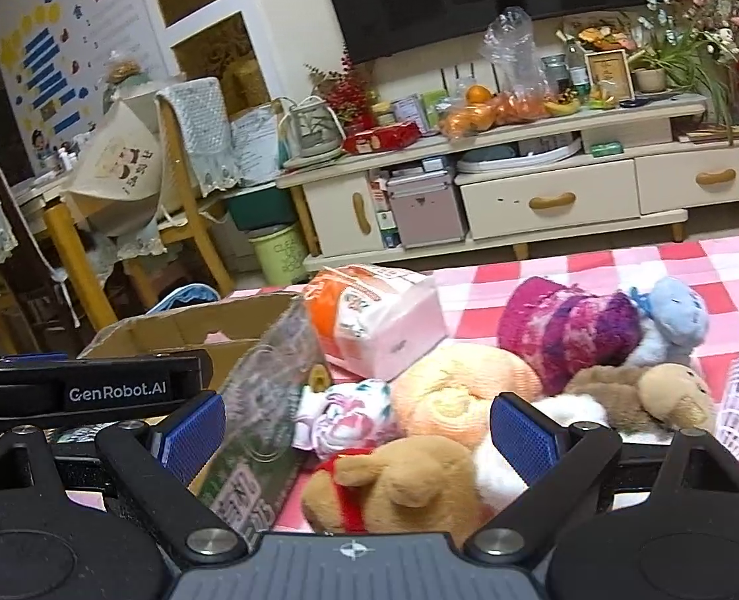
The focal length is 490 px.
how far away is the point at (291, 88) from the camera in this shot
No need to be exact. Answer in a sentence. The camera is separated from the point at (291, 88) by 1.7 m.
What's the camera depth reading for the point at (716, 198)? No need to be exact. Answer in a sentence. From the lens, the point at (716, 198) is about 1.0 m away.
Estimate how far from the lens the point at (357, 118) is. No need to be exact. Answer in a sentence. The distance from the camera to the point at (357, 118) is 1.6 m.
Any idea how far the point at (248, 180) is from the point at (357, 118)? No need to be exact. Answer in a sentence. Measured in 3D, the distance from the point at (248, 180) to the point at (357, 118) is 0.5 m.
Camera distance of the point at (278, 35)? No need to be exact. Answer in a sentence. From the lens, the point at (278, 35) is about 1.6 m away.
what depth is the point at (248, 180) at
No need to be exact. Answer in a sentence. From where the picture was taken, the point at (248, 180) is about 1.8 m away.
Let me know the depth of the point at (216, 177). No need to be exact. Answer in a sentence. From where the picture was taken, the point at (216, 177) is about 1.8 m away.
